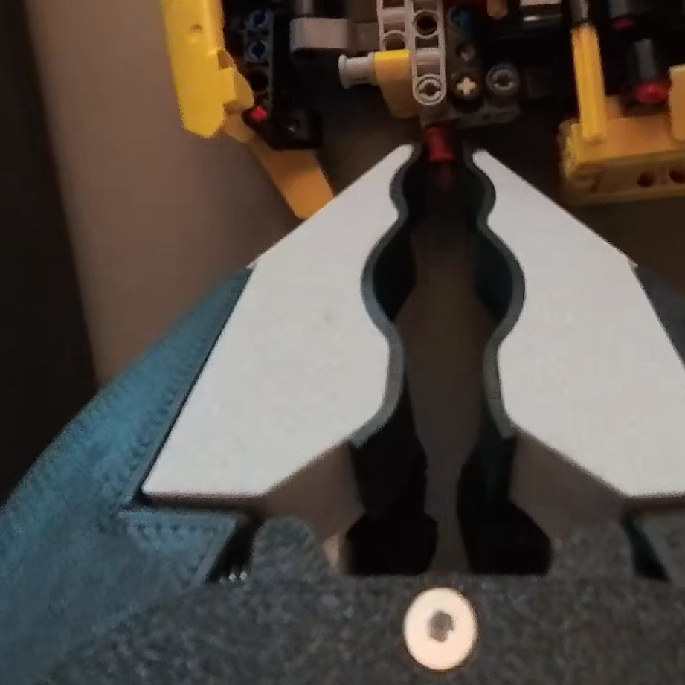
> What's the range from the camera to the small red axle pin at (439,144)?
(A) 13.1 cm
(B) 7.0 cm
(A) 13.1 cm
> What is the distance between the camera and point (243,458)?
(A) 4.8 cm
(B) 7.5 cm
(B) 7.5 cm
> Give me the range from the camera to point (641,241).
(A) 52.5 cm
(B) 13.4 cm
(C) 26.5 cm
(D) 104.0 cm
(B) 13.4 cm
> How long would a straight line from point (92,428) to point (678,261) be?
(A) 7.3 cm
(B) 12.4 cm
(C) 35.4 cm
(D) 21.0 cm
(B) 12.4 cm
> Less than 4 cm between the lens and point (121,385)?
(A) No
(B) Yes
(A) No
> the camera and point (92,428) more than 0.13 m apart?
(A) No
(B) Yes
(A) No
